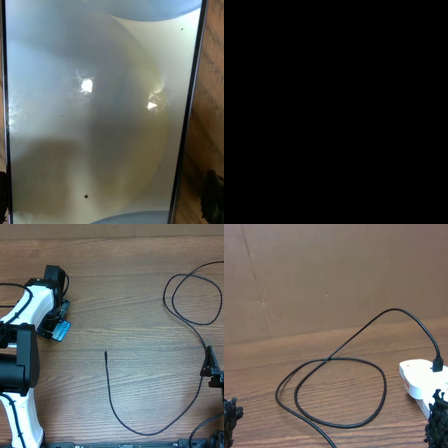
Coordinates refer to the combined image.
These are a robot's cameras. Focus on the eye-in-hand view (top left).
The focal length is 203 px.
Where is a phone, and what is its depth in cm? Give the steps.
Position in the image: (97, 112)
Opposite edges: (8, 112), (185, 112)
Apparent size = 185 - 8 = 177 px
Real size ≈ 7.8 cm
Distance = focal length * real size / apparent size = 203 * 7.8 / 177 = 8.9 cm
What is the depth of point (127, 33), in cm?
7.9
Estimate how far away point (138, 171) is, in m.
0.094
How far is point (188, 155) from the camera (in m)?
0.094
